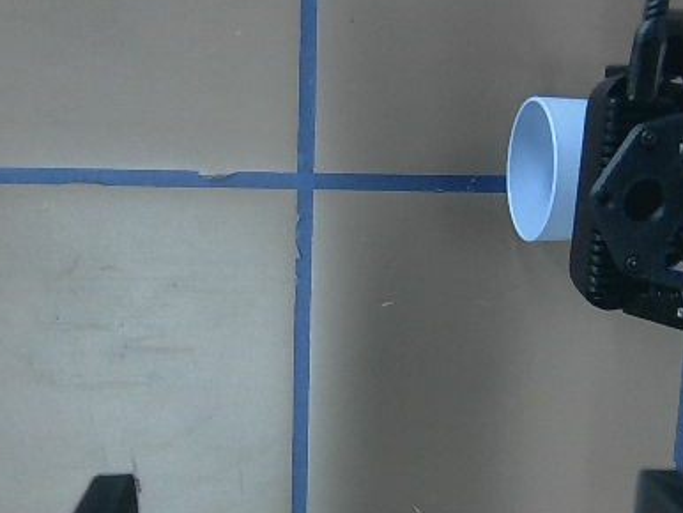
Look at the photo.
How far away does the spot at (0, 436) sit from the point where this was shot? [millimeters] 507 millimeters or so.
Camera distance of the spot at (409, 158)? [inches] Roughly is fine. 19 inches, roughly.
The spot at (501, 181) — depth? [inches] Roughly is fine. It's about 19 inches away.
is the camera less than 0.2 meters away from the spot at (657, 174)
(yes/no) no
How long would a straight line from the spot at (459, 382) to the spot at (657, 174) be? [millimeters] Around 243 millimeters.
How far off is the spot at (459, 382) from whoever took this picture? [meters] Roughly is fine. Approximately 0.51 meters.
